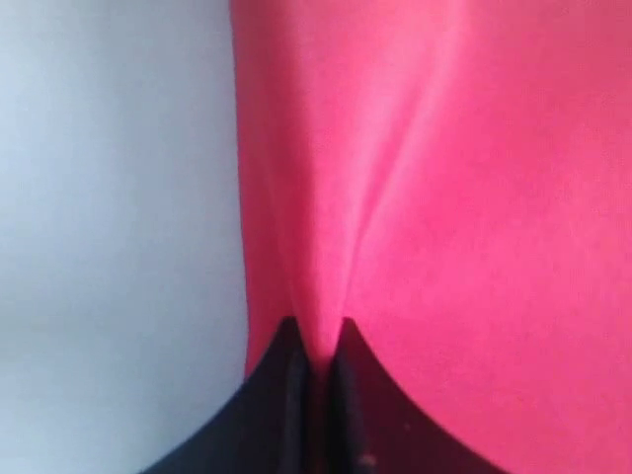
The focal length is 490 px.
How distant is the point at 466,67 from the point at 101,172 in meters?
0.106

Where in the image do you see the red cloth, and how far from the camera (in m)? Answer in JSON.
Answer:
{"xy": [444, 197], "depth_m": 0.143}

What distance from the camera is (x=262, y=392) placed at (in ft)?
0.269

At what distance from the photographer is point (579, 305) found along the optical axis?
15.5 cm

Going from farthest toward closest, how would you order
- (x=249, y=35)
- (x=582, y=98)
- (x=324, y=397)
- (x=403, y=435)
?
(x=582, y=98) → (x=249, y=35) → (x=324, y=397) → (x=403, y=435)

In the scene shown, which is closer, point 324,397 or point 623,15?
point 324,397

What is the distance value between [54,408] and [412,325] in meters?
0.102

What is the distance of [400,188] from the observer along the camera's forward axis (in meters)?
0.140

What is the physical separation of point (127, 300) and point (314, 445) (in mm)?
65

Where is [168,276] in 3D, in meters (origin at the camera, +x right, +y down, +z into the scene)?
(-0.040, 0.016, 0.134)

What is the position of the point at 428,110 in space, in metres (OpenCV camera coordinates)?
(0.033, -0.031, 0.140)

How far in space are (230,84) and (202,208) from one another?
3.5cm

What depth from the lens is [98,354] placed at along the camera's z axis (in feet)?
0.437

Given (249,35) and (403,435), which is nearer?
(403,435)

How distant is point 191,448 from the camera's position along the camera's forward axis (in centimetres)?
6.6

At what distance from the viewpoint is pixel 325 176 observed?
0.129 meters

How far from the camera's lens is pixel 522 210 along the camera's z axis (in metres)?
0.149

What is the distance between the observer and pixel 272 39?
0.126 m
